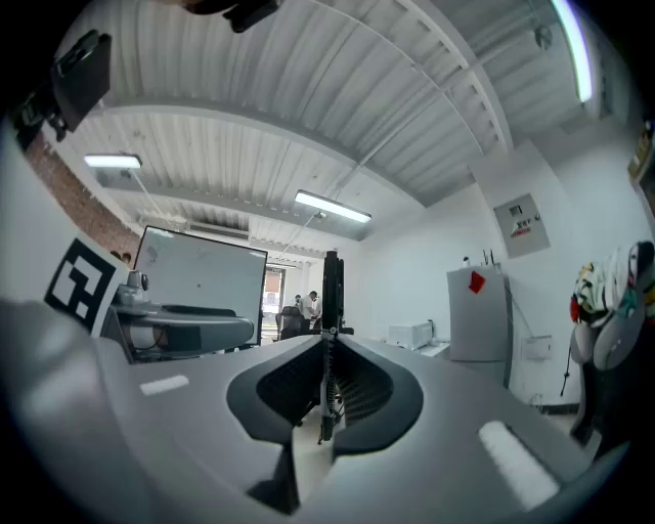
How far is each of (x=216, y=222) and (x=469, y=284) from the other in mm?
4469

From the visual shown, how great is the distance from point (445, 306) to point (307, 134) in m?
2.436

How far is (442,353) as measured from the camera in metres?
1.124

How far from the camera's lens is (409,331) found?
50.28 inches

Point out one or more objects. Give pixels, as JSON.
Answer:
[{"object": "thin black marker", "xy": [331, 298]}]

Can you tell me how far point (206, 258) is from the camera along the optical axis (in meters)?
1.163

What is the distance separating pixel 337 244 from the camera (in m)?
4.115

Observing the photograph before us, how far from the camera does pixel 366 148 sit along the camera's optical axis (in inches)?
57.41

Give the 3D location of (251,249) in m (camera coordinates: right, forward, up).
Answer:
(-0.728, 1.349, 0.105)

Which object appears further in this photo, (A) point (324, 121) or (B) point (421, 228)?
(B) point (421, 228)

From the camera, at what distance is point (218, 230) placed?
9.794ft

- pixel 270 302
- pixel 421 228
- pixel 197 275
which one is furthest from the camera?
pixel 270 302

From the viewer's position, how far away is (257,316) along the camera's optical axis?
1.255m

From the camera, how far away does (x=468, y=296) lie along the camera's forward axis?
1.034m

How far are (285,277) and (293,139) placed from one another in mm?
4379

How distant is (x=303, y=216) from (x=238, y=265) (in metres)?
1.879

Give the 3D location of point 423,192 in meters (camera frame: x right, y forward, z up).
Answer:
(1.397, 1.998, 1.008)

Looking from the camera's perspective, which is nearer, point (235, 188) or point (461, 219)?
point (461, 219)
